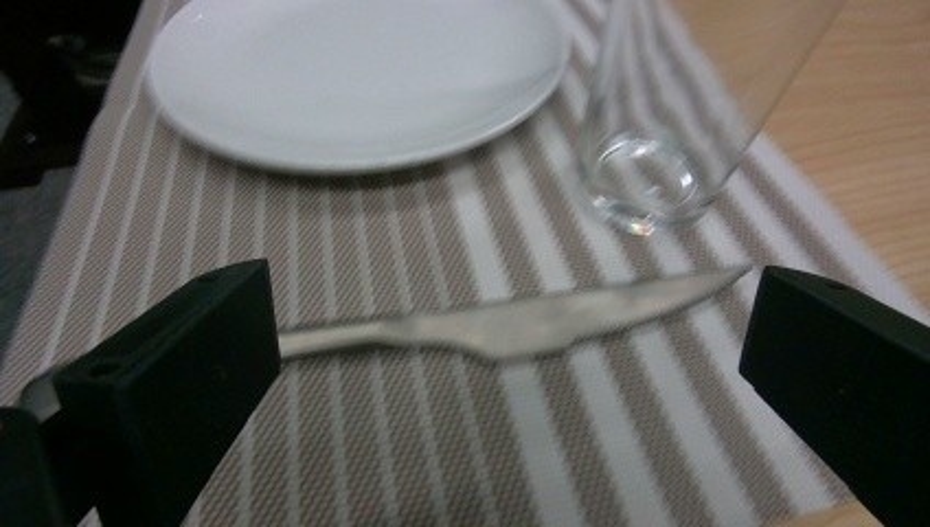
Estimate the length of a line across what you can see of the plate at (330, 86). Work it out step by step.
Actual size ≈ 18.0 cm
Edge pixels: (148, 86), (553, 86)
Apparent size = 553 − 148 = 405 px
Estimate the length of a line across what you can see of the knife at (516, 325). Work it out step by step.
Actual size ≈ 1.9 cm
Edge pixels: (513, 300), (521, 359)
Apparent size = √((521 − 513)² + (359 − 300)²) = 60 px
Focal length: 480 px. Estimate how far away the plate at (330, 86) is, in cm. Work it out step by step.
Distance from the camera = focal length × actual size ÷ apparent size = 480 × 18.0 ÷ 405 = 21.3 cm
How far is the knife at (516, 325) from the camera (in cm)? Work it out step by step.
Distance from the camera = focal length × actual size ÷ apparent size = 480 × 1.9 ÷ 60 = 15.2 cm
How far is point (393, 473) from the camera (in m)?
0.13
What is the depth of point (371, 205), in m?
0.19
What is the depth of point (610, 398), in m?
0.14
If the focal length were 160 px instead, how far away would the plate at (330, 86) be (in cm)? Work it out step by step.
Distance from the camera = focal length × actual size ÷ apparent size = 160 × 18.0 ÷ 405 = 7.1 cm
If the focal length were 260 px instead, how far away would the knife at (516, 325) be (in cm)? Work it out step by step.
Distance from the camera = focal length × actual size ÷ apparent size = 260 × 1.9 ÷ 60 = 8.2 cm
